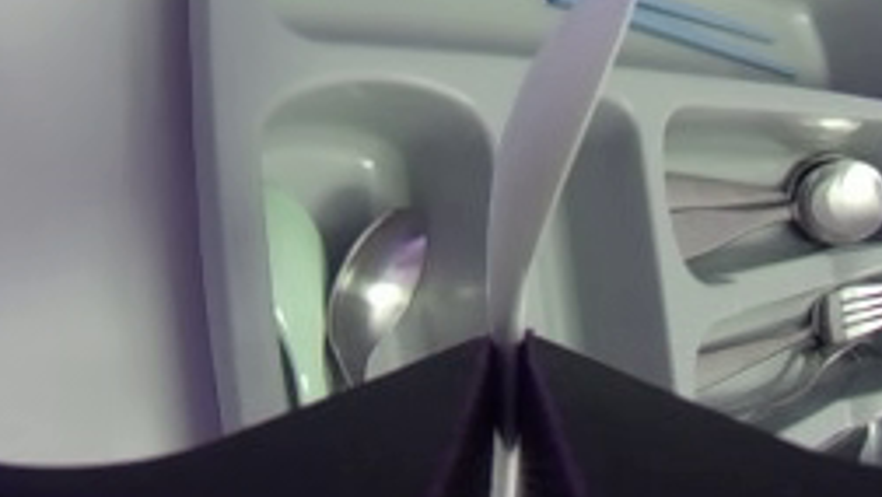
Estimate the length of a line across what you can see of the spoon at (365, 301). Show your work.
Real size: about 4.0 cm
Edge pixels: (333, 355), (416, 217)
Apparent size = sqrt((416 - 333)^2 + (355 - 217)^2) = 161 px
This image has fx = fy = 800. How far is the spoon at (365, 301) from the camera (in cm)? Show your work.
Depth = focal length * real size / apparent size = 800 * 4.0 / 161 = 19.9 cm
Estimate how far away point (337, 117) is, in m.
0.187
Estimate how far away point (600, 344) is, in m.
0.224
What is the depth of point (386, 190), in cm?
20.6
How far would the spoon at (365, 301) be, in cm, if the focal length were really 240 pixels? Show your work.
Depth = focal length * real size / apparent size = 240 * 4.0 / 161 = 6.0 cm
